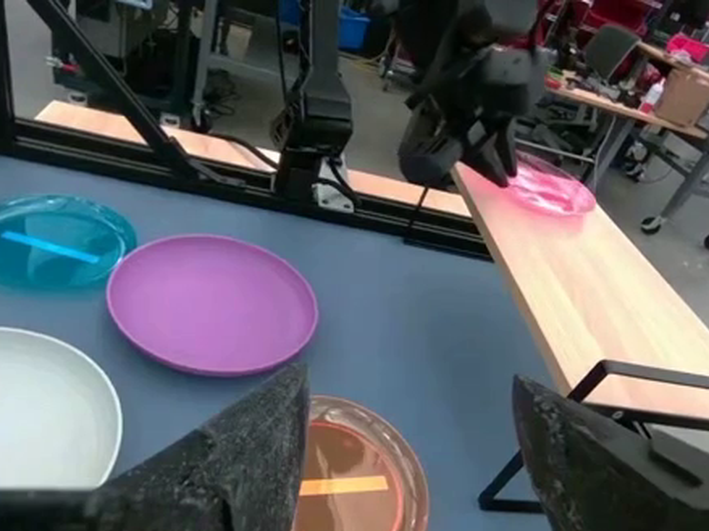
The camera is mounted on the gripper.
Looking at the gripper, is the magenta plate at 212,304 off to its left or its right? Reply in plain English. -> Looks like left.
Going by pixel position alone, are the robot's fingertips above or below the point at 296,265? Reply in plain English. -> In the shot, the robot's fingertips are below the point at 296,265.
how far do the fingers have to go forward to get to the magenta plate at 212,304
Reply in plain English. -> Around 377 mm to go.
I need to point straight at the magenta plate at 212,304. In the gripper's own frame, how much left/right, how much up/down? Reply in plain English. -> Shift 147 mm to the left and 131 mm down.
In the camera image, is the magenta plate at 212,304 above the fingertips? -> Yes.
